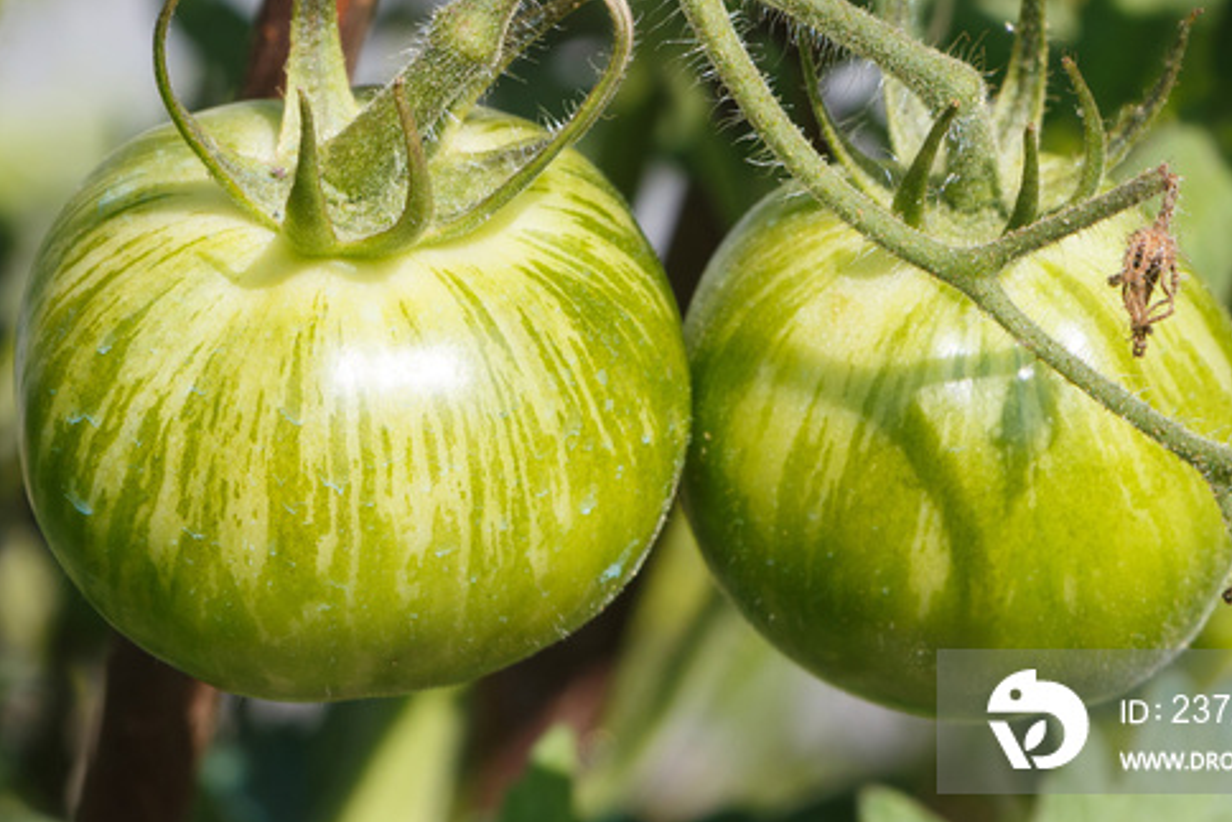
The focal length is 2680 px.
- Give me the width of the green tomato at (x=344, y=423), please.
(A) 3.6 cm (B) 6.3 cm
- B
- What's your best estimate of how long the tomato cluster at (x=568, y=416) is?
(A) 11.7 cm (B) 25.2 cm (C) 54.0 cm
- A
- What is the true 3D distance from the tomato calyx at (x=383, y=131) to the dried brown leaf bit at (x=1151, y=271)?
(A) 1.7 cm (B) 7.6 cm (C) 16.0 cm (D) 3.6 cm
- B
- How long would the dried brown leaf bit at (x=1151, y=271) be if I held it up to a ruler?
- 1.8 cm
